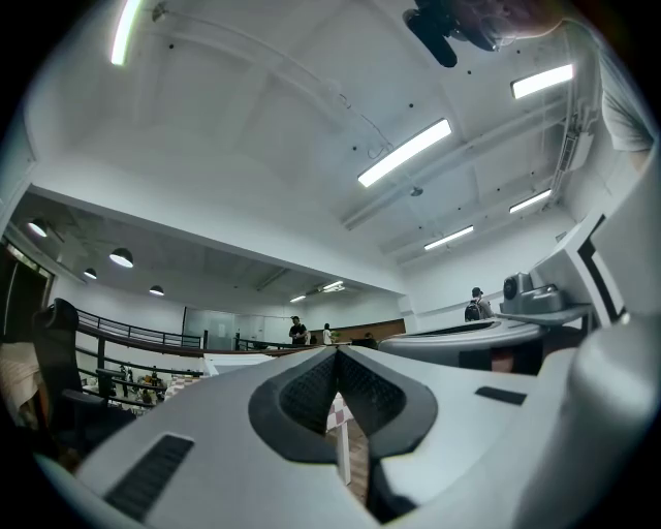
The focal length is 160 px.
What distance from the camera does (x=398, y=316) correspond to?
16.240ft

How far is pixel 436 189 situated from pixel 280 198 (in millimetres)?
3021

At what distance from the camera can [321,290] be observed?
5830 millimetres

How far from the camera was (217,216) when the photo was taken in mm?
1635

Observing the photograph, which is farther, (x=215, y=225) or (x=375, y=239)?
(x=375, y=239)

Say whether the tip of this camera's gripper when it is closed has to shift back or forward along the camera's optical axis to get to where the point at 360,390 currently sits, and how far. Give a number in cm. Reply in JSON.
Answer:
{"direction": "back", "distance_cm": 3.4}

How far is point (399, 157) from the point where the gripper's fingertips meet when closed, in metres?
1.987

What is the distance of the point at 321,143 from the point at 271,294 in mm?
5613

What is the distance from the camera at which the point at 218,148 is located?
1.809 meters

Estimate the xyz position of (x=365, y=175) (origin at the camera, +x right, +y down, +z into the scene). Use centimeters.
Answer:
(39.3, -110.4, 168.6)

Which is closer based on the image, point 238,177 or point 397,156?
point 397,156

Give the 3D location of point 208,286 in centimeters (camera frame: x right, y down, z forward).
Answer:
(-438.5, 69.3, 463.6)

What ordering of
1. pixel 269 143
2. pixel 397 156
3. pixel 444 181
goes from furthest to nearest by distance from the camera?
pixel 444 181, pixel 269 143, pixel 397 156

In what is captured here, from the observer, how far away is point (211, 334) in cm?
447.8

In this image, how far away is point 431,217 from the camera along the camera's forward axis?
3327 millimetres

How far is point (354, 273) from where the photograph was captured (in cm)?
321.4

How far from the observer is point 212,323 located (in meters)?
4.622

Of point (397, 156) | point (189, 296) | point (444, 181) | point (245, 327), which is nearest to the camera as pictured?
point (397, 156)

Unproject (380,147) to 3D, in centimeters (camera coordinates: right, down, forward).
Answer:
(77.5, -192.9, 207.9)

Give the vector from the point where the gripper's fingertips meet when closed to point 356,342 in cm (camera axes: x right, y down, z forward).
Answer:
(30.2, 89.9, 173.0)

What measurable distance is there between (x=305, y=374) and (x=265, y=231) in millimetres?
2278

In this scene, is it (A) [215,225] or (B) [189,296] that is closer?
(A) [215,225]

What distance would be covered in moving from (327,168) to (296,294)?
17.166 ft

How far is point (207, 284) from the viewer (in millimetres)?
4633

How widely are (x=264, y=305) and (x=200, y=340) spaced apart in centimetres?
271.3

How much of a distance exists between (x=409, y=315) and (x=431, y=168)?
13.883 feet

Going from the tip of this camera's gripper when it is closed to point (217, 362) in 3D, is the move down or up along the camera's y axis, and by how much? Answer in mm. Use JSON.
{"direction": "down", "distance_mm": 495}
